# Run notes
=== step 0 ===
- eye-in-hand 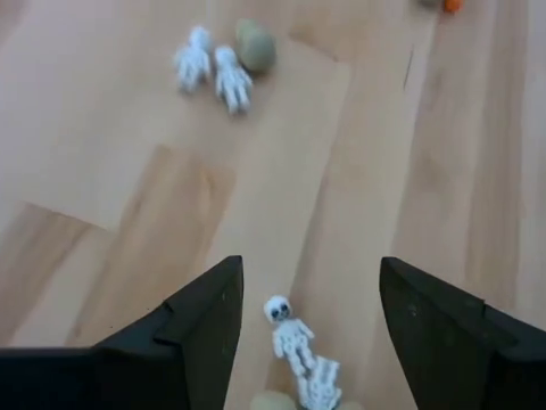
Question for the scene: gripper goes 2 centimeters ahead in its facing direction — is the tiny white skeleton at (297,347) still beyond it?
yes
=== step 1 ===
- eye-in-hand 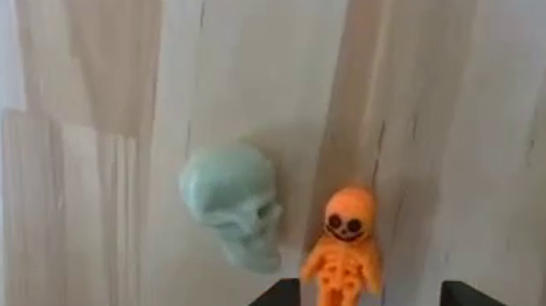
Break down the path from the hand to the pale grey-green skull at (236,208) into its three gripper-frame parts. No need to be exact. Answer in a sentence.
Getting the fingertips onto the pale grey-green skull at (236,208) requires moving 3 centimeters to the left, 1 centimeter up and 2 centimeters forward.
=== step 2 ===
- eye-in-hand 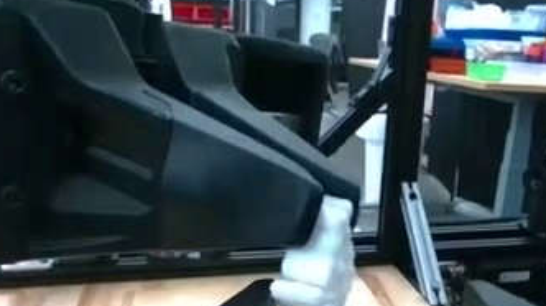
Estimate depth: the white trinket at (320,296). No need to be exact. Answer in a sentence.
Measured from the camera, the white trinket at (320,296) is 10 centimeters away.
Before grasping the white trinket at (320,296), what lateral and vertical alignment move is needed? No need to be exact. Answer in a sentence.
Depth aside, aligning with the white trinket at (320,296) needs a move of 1 centimeter to the left and 1 centimeter up.
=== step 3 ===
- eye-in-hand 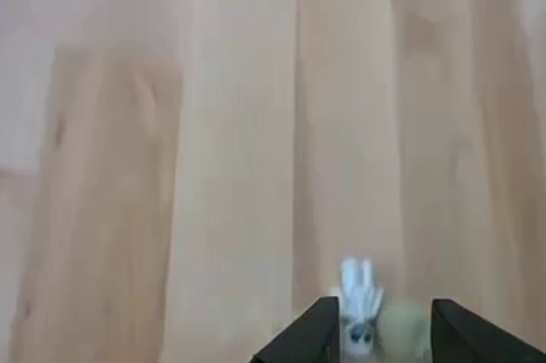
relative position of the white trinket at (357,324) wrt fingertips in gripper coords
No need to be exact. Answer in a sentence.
For the jaws to reach the white trinket at (357,324), they need to travel 1 centimeter to the left, 3 centimeters down and 5 centimeters forward.
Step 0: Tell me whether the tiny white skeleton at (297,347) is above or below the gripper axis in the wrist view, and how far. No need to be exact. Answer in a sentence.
The tool-frame vertical offset from the gripper line to the tiny white skeleton at (297,347) comes out to 6 centimeters down.
